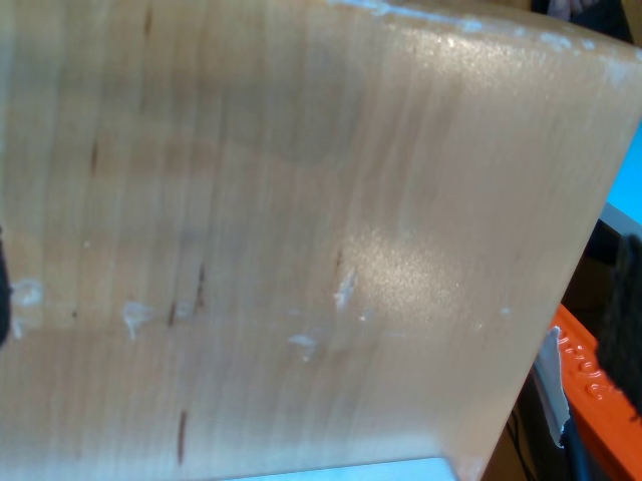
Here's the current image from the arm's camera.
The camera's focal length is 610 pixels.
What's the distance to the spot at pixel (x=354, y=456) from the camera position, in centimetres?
14.8 cm.
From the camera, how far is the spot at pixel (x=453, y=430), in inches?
6.0 in.
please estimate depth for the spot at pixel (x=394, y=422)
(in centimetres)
14.6 cm.
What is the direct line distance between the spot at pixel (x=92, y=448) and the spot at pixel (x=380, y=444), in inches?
2.6 in.
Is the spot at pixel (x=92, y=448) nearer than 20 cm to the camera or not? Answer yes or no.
Yes.
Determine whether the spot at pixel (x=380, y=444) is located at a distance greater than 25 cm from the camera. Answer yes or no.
No.
